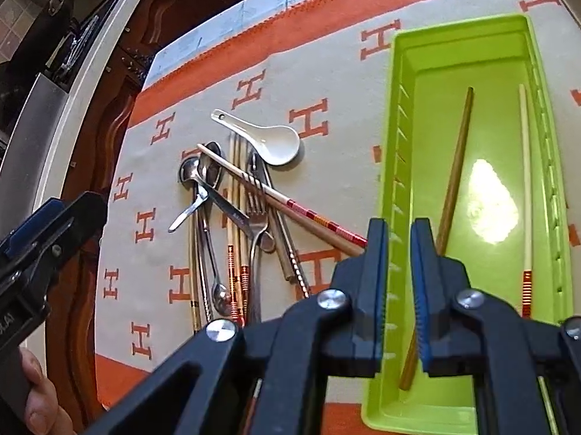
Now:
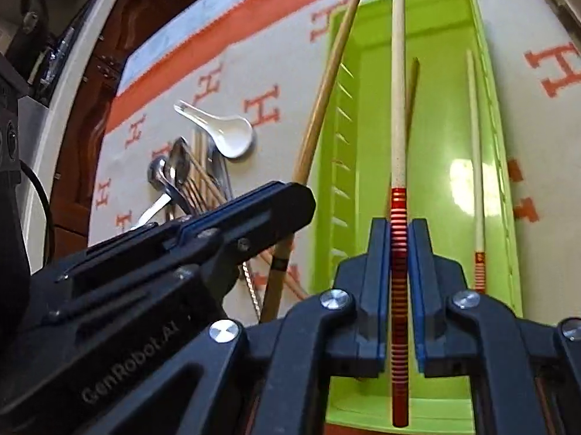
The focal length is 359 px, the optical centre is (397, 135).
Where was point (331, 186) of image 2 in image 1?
[392, 203]
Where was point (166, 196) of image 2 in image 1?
[200, 198]
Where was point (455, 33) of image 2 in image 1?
[508, 66]
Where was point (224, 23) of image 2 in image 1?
[266, 30]
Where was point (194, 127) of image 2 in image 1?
[231, 134]
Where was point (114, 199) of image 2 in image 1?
[135, 195]
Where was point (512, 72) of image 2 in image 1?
[560, 108]
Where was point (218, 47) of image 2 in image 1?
[259, 54]
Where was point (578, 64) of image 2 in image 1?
out of view
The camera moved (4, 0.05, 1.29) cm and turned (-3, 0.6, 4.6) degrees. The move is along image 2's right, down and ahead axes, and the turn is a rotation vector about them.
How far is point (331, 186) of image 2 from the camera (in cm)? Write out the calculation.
Match in image 1: (392, 203)
Lens distortion: small
With the camera's turn undone = (392, 203) rotated by (3, -0.6, -4.6) degrees = (393, 184)
Disparity in x = 393 - 331 = 62 px
Pixels from centre = 393 - 397 = -4 px
Depth = (focal length * move right - pixels from centre * move ahead) / disparity = (359 * 4 - (-4) * 1.29) / 62 = (1436 - (-5.16)) / 62 = 1441.16 / 62 = 23.2 cm
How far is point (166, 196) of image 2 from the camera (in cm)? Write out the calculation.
Match in image 1: (200, 198)
Lens distortion: too large to triangulate
Depth by eye: about 33.4 cm
